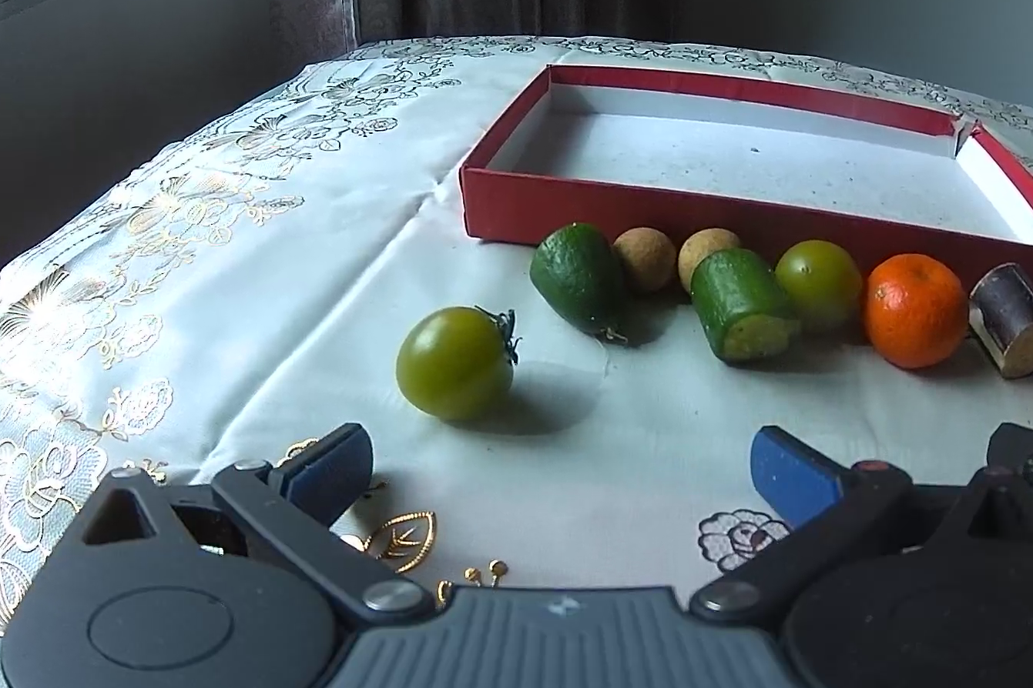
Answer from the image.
Determine the length of the dark green fruit at (576, 268). No need to be exact. Tell me briefly. About 40 millimetres, I think.
Quick check: width of the dark green fruit at (576, 268)? No need to be exact. Answer in a sentence. I'd estimate 28 millimetres.
Compared to 10 millimetres, is the green tomato at (456, 362) wider? (yes/no) yes
Depth to the shallow red cardboard tray, please. No need to be exact. Tell me briefly. Roughly 334 millimetres from the viewpoint.
